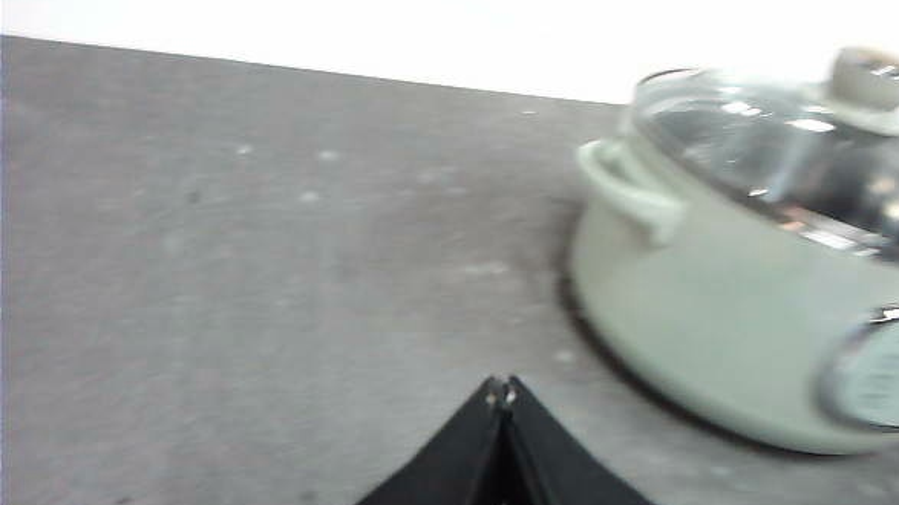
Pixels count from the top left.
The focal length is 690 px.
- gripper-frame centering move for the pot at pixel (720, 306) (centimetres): 11 to the right; 7 down
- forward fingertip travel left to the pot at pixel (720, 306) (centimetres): 20
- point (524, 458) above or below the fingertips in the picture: below
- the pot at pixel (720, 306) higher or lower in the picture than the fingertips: higher
